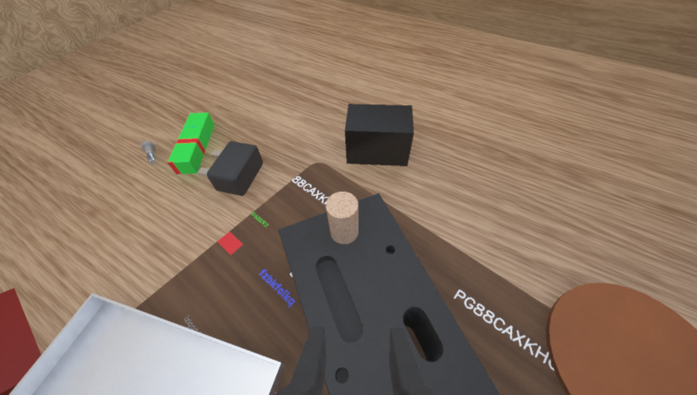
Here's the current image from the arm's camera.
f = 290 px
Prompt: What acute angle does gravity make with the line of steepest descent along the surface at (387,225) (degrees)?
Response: 90

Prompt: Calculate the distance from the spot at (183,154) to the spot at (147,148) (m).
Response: 0.049

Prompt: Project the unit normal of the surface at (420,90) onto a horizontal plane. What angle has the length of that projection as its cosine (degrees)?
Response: 90

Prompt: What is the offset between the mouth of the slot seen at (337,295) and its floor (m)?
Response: 0.006

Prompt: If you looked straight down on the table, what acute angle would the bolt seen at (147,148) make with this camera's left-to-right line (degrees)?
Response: 59

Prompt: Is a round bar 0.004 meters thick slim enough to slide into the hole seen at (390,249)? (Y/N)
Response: Y

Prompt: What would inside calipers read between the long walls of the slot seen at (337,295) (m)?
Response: 0.012

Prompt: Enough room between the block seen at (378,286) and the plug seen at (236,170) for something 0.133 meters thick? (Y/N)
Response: N

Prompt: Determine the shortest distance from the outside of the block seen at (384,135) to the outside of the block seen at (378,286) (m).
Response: 0.065

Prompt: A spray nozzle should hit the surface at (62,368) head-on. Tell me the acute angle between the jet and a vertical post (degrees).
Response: 0

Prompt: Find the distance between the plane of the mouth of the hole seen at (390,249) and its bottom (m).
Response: 0.009

